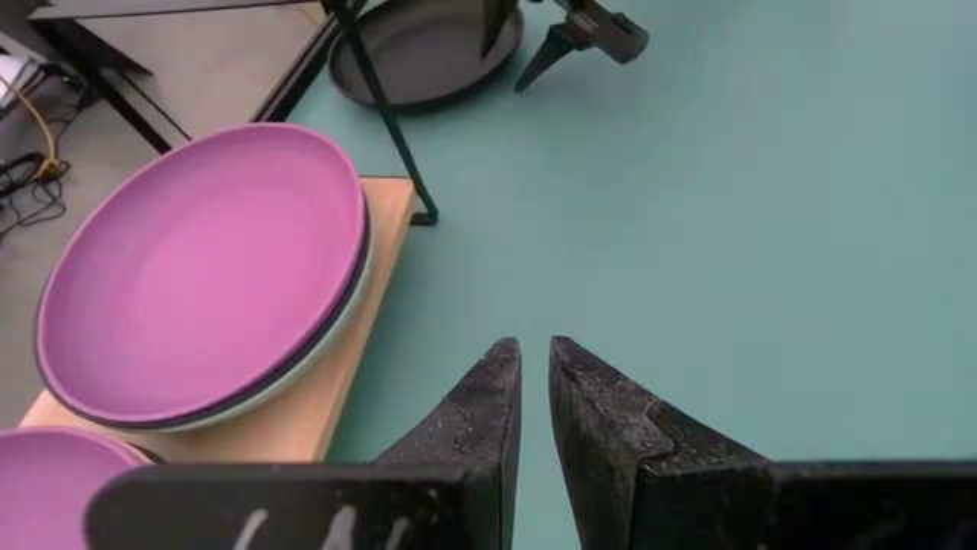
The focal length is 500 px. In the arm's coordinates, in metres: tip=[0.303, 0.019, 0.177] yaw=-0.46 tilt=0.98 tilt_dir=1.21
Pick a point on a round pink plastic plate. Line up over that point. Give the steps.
Round pink plastic plate: pixel (58, 460)
Going straight down, the gripper lands at: (565, 522)
Error right in the picture ≈ -0.235 m
Error up in the picture ≈ 0.017 m
Picture right, in the arm's axes = (cos(yaw), sin(yaw)) = (cos(-0.46), sin(-0.46)) = (0.896, -0.444)
Picture up, in the arm's axes = (-sin(yaw), cos(yaw)) = (0.444, 0.896)
Move = error right × picture right + error up × picture up = -0.235 × (0.896, -0.444) + 0.017 × (0.444, 0.896) = (-0.203, 0.120) m
New position = tip + move = (0.303, 0.019) + (-0.203, 0.120) = (0.100, 0.139) m
Length of the move = √((-0.203)² + 0.120²) = 0.236 m
Already lined up (within 0.02 m)? 0.236 ≥ 0.02, so no
